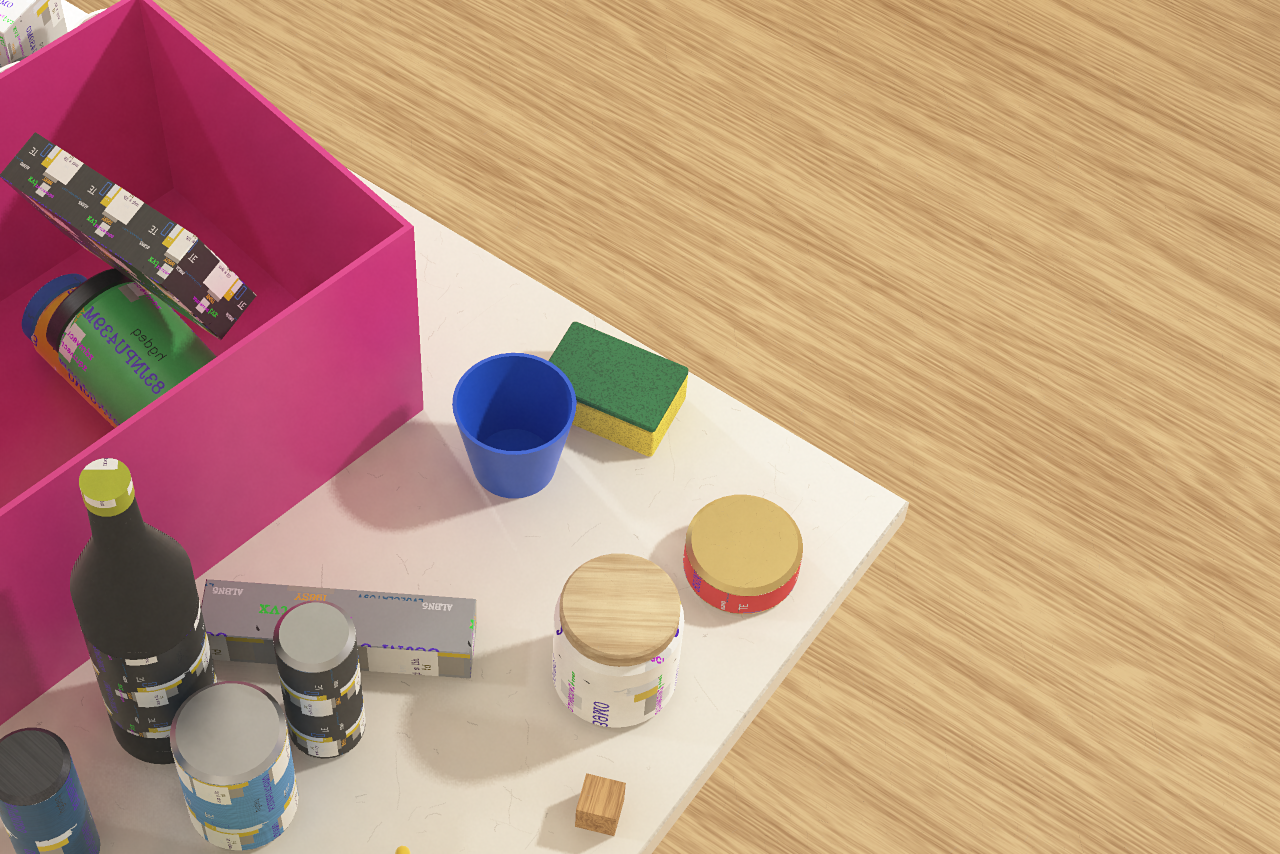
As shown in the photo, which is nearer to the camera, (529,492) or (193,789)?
(193,789)

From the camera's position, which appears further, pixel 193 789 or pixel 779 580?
pixel 779 580

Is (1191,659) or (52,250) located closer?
(52,250)

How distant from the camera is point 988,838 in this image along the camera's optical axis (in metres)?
2.323

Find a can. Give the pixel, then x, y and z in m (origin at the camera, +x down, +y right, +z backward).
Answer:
[742,554], at (0.091, 0.073, -1.660)

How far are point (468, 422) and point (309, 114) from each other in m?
1.204

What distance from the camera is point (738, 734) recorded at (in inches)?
64.52

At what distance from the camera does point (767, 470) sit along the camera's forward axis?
174.3cm

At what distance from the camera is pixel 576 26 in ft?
9.572

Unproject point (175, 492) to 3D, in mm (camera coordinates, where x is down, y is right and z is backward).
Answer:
(44, -314, -1570)

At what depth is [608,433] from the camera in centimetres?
174.3

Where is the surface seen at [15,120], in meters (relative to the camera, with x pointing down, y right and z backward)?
(-0.221, -0.450, -1.673)

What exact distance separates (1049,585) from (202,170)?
110.8cm

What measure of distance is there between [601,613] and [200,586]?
31.1 cm

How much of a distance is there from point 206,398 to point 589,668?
1.017ft

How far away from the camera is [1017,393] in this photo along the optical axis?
263.2 cm

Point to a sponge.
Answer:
(620, 387)

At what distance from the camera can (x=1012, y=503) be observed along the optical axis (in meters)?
2.548

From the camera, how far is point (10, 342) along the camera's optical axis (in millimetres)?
1772
